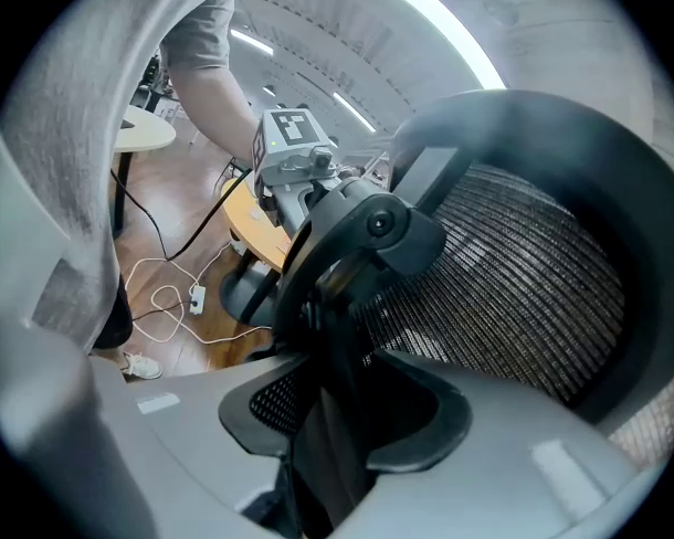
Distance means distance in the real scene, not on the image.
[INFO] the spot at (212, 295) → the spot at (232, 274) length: 25.9 centimetres
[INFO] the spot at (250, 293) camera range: 121.3 centimetres
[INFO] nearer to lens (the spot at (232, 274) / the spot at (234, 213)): the spot at (234, 213)
